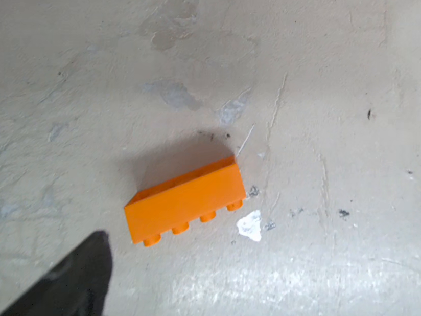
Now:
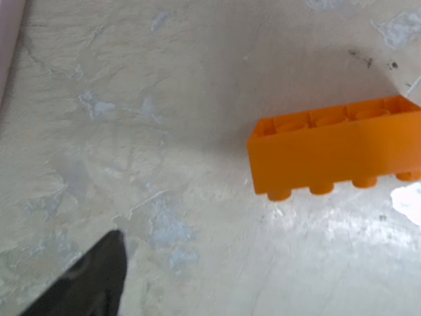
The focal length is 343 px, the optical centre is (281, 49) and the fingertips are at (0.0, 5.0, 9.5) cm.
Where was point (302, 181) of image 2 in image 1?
[166, 226]
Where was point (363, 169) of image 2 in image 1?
[206, 208]
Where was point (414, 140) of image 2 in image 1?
[234, 181]
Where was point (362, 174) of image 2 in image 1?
[205, 211]
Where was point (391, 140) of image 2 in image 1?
[221, 185]
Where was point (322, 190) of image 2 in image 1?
[180, 229]
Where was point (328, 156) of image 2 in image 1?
[182, 204]
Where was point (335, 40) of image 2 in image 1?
[187, 125]
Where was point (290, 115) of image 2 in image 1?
[161, 184]
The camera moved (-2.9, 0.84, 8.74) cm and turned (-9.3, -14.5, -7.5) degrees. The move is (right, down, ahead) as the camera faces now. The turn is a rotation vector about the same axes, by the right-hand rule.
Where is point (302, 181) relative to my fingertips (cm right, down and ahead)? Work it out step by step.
Match in image 1: (166, 226)
Lens distortion: small
With the camera's turn undone = (166, 226) rotated by (9.3, 14.5, 7.5) degrees = (245, 144)
Shift in x = 245 - 302 = -57 px
Pixels from centre = 245 - 281 = -36 px
Depth = (focal length * move right - pixels from centre * move ahead) / shift = (343 * (-2.9) - (-36) * 8.74) / (-57) = (-994.7 - (-314.64)) / (-57) = -680.06 / (-57) = 11.9 cm
Right of the camera: about 0.7 cm
Down from the camera: about 4.3 cm
From the fingertips = (right, down, depth) - fingertips = (0.7, 4.3, 11.9) - (0.0, 5.0, 9.5) = (0.7, -0.7, 2.4) cm
Would the fingertips close on that exact spot? no
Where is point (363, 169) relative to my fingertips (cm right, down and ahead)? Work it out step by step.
Match in image 1: (206, 208)
Lens distortion: small
With the camera's turn undone = (206, 208) rotated by (9.3, 14.5, 7.5) degrees = (281, 137)
Shift in x = 281 - 363 = -82 px
Pixels from centre = 281 - 281 = 0 px
Depth = (focal length * move right - pixels from centre * move ahead) / shift = (343 * (-2.9) - 0 * 8.74) / (-82) = (-994.7 - 0) / (-82) = -994.7 / (-82) = 12.1 cm
Right of the camera: about 2.9 cm
Down from the camera: about 4.0 cm
From the fingertips = (right, down, depth) - fingertips = (2.9, 4.0, 12.1) - (0.0, 5.0, 9.5) = (2.9, -1.0, 2.6) cm
Would the fingertips close on that exact spot? no
